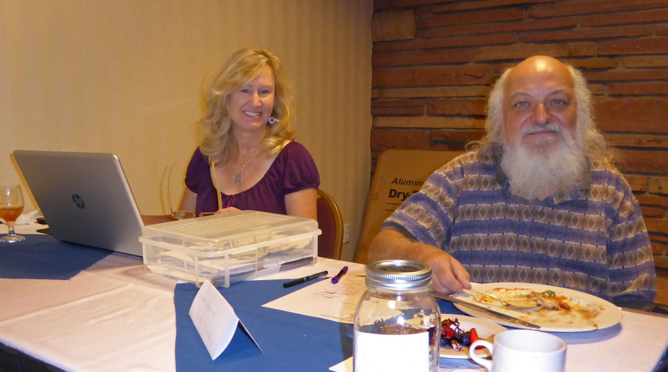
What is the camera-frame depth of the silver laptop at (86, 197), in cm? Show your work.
Edge pixels: (14, 151), (141, 255)
Actual span across the line of sight ≈ 43.0 cm
Apparent span = √((141 - 14)² + (255 - 151)²) = 164 px
Focal length ≈ 530 px
Distance = focal length · actual span / apparent span = 530 · 43.0 / 164 = 139.0 cm
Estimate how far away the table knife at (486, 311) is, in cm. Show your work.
Edge pixels: (432, 293), (539, 328)
Actual span across the line of sight ≈ 20.1 cm
Apparent span = √((539 - 432)² + (328 - 293)²) = 113 px
Distance = focal length · actual span / apparent span = 530 · 20.1 / 113 = 94.3 cm
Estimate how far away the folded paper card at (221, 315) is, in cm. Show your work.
Edge pixels: (202, 283), (252, 355)
Actual span across the line of sight ≈ 14.2 cm
Apparent span = √((252 - 202)² + (355 - 283)²) = 88 px
Distance = focal length · actual span / apparent span = 530 · 14.2 / 88 = 85.5 cm
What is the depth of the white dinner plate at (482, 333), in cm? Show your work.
Edge pixels: (442, 326), (501, 326)
Actual span across the line of sight ≈ 9.7 cm
Apparent span = 501 - 442 = 59 px
Distance = focal length · actual span / apparent span = 530 · 9.7 / 59 = 87.1 cm
